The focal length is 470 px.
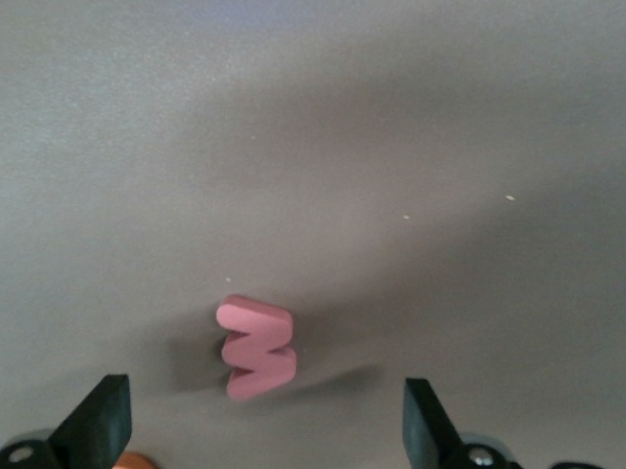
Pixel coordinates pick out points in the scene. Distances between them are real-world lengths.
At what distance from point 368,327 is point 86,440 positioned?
0.091 meters

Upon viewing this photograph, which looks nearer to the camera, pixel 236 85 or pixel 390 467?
pixel 236 85

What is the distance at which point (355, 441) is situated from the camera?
0.573 feet

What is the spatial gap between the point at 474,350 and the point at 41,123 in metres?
0.162

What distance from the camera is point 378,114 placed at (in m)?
0.142

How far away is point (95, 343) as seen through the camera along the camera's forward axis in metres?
0.164

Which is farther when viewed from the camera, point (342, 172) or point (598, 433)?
point (598, 433)

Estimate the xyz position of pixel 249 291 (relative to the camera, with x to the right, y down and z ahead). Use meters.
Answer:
(-0.021, 0.019, 0.158)

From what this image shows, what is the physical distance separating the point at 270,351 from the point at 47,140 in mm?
100

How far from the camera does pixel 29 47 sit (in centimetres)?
13.7

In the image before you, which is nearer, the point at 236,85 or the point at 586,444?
the point at 236,85

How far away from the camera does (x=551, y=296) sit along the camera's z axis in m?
0.159

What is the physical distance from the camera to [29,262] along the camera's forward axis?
155mm

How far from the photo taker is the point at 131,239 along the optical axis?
0.153m

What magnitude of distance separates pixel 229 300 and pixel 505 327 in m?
0.095

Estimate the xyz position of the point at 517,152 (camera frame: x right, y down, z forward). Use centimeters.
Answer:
(6.4, -2.6, 14.5)

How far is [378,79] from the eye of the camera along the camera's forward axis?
0.139 metres

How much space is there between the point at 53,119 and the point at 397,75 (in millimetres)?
108

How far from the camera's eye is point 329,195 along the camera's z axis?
5.87 inches

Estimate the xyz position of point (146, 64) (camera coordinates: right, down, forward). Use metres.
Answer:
(-0.051, -0.052, 0.138)

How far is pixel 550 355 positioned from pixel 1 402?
19.9 centimetres
